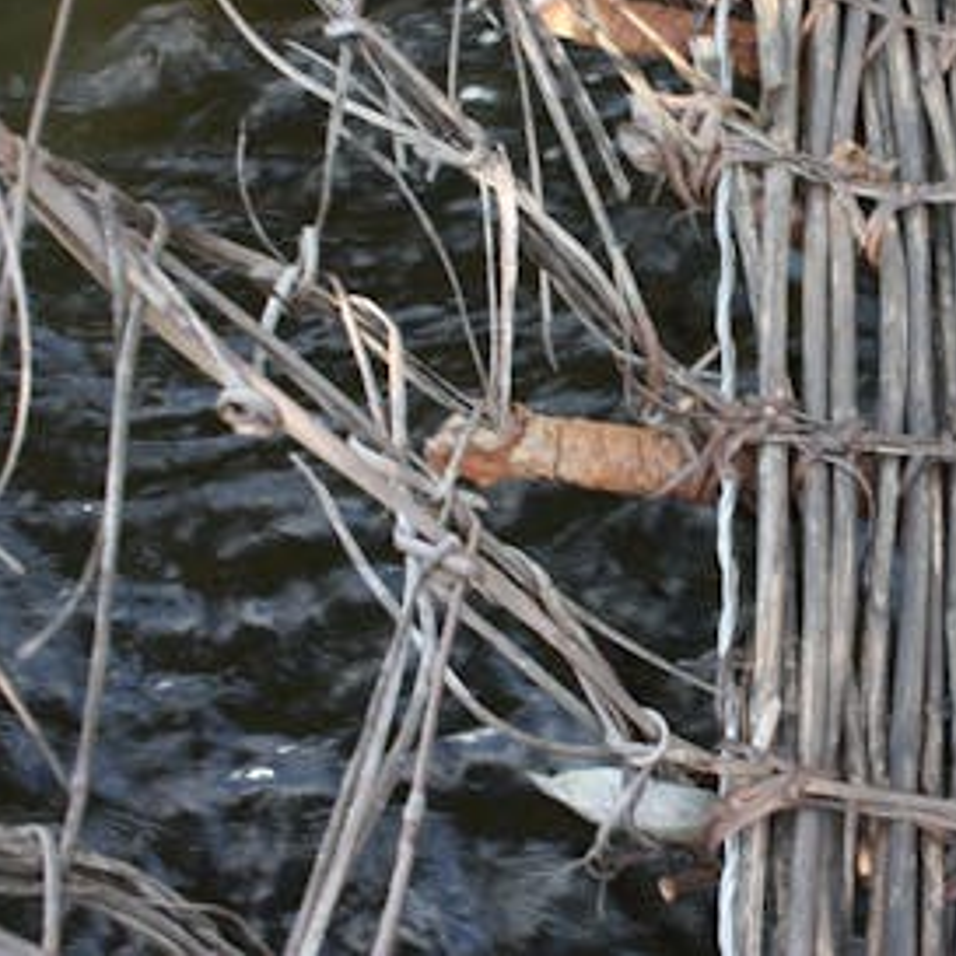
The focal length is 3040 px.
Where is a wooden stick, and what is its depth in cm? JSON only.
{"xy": [572, 456], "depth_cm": 276.0}
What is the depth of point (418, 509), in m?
2.37
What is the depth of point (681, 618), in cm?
338.2
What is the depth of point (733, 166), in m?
2.88
